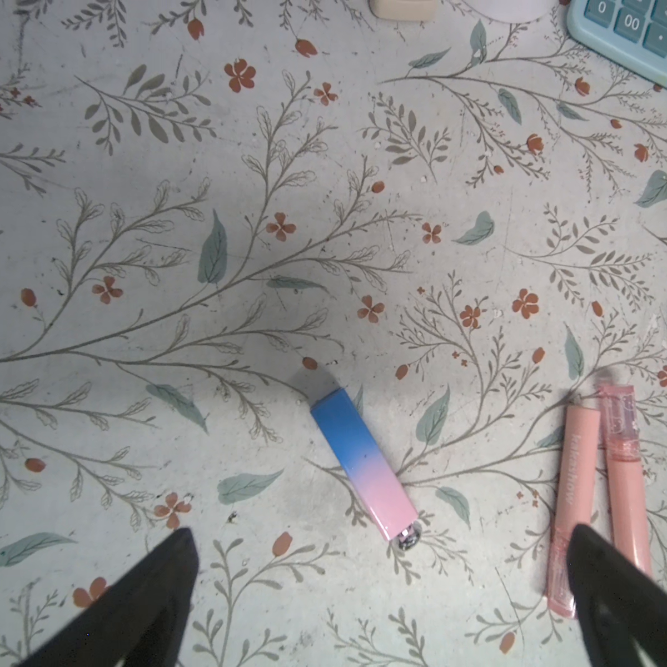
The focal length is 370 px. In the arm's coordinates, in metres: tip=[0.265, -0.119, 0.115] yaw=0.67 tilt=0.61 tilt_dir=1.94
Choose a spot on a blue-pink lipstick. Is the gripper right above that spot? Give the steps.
Blue-pink lipstick: at (363, 465)
Going straight down, the gripper lands at: (343, 470)
Error right in the picture ~ 0.009 m
Error up in the picture ~ 0.002 m
Picture right, in the arm's axes = (cos(yaw), sin(yaw)) = (cos(0.67), sin(0.67)) = (0.784, 0.621)
Picture up, in the arm's axes = (-sin(yaw), cos(yaw)) = (-0.621, 0.784)
Move = error right * picture right + error up * picture up = 0.009 * (0.784, 0.621) + 0.002 * (-0.621, 0.784) = (0.006, 0.007) m
Target = tip + move = (0.265, -0.119) + (0.006, 0.007) = (0.271, -0.112) m
Distance to move = sqrt(0.006**2 + 0.007**2) = 0.009 m
Lined up (within 0.02 m)? 0.009 < 0.02, so yes
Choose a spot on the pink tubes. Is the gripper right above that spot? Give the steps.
Pink tubes: at (577, 478)
Going straight down, the gripper lands at: (343, 470)
Error right in the picture ~ 0.127 m
Error up in the picture ~ -0.010 m
Picture right, in the arm's axes = (cos(yaw), sin(yaw)) = (cos(0.67), sin(0.67)) = (0.784, 0.621)
Picture up, in the arm's axes = (-sin(yaw), cos(yaw)) = (-0.621, 0.784)
Move = error right * picture right + error up * picture up = 0.127 * (0.784, 0.621) + (-0.010) * (-0.621, 0.784) = (0.106, 0.071) m
Target = tip + move = (0.265, -0.119) + (0.106, 0.071) = (0.371, -0.048) m
Distance to move = sqrt(0.106**2 + 0.071**2) = 0.128 m
Lined up (within 0.02 m)? 0.128 >= 0.02, so no
